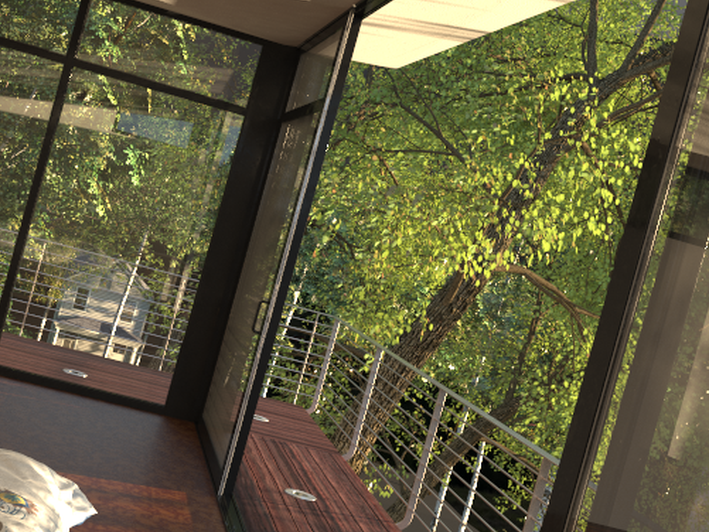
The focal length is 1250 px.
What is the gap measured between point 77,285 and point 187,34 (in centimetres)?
172

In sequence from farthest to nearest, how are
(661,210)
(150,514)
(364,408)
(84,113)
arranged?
(364,408), (84,113), (150,514), (661,210)

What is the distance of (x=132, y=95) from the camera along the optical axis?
7812 mm

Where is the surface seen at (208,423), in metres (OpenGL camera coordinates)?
(-0.86, -0.92, -7.32)

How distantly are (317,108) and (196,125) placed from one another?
1786mm

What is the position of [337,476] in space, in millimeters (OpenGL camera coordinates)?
(-106, -1263, -7535)

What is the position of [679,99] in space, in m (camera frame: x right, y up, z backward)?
(0.54, 0.28, -2.10)

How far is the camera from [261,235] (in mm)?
7254

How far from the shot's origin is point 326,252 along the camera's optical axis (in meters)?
53.7

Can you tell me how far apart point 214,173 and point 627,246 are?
5.97 m

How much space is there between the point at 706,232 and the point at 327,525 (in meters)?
4.54

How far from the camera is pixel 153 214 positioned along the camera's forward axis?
7883 mm

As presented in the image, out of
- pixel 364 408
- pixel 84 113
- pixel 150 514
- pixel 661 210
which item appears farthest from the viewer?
pixel 364 408

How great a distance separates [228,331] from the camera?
7568 millimetres

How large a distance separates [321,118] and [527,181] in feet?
21.1

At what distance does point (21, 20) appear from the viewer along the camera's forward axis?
7656 mm

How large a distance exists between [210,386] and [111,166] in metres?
1.52

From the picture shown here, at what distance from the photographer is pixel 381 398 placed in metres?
11.2

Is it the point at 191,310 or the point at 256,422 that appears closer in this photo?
the point at 191,310

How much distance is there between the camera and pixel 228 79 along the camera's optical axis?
7.91m

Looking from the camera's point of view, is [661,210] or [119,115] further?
[119,115]

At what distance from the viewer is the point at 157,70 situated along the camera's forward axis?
7823mm

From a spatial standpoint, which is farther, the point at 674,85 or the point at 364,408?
the point at 364,408
